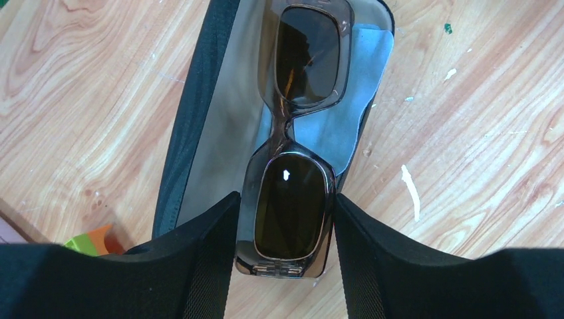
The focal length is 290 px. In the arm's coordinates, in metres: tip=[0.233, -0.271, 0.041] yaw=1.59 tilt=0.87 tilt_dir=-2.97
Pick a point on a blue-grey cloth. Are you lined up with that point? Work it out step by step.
Blue-grey cloth: pixel (326, 129)
Going straight down, the gripper lands at: (285, 198)
Error right in the picture ≈ 0.021 m
Error up in the picture ≈ 0.035 m
Picture right, in the arm's axes = (cos(yaw), sin(yaw)) = (cos(1.59), sin(1.59)) = (-0.019, 1.000)
Picture up, in the arm's axes = (-sin(yaw), cos(yaw)) = (-1.000, -0.019)
Move = error right · picture right + error up · picture up = 0.021 · (-0.019, 1.000) + 0.035 · (-1.000, -0.019) = (-0.035, 0.020) m
Goal = tip + move = (0.233, -0.271) + (-0.035, 0.020) = (0.198, -0.251) m
Distance to move = √((-0.035)² + 0.020²) = 0.040 m
Lined up (within 0.02 m)? 0.040 ≥ 0.02, so no
